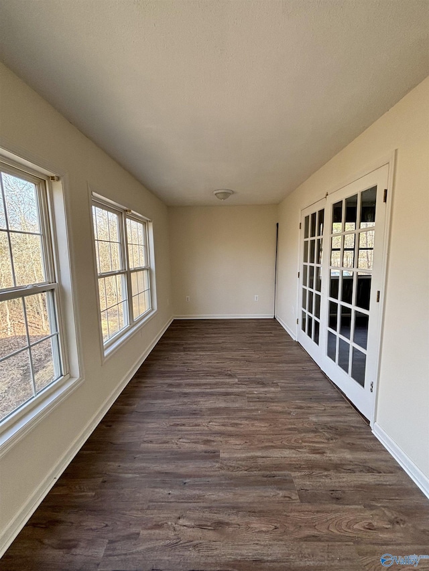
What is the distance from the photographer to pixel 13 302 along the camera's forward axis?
1289 mm

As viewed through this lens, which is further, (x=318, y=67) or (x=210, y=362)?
(x=210, y=362)

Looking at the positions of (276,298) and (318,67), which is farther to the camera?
(276,298)

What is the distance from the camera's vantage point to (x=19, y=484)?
47.5 inches

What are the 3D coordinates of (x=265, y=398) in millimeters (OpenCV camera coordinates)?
(517, 1142, 2252)

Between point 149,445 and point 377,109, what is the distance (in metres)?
2.97

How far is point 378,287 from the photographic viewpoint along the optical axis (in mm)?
1753

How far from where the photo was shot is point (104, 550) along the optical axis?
3.59 ft

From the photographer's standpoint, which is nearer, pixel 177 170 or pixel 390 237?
pixel 390 237

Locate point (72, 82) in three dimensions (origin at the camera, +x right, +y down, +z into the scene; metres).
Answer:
(-0.82, -1.17, 1.29)

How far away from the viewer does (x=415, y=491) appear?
1.36 metres

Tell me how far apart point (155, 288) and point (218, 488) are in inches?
115

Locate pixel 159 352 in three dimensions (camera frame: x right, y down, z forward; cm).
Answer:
(-82, 101, 336)

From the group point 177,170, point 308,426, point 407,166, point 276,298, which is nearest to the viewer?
point 407,166

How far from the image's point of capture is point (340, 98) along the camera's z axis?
57.4 inches

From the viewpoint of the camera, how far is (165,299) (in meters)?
4.52

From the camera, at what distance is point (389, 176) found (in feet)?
5.28

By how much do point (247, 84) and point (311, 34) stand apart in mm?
387

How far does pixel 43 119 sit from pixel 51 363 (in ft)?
5.36

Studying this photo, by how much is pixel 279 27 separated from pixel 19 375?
2.25 m

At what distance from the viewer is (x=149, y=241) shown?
368 centimetres

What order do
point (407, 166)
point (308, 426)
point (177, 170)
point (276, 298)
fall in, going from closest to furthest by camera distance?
point (407, 166)
point (308, 426)
point (177, 170)
point (276, 298)

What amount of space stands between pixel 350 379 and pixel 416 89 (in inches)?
88.5
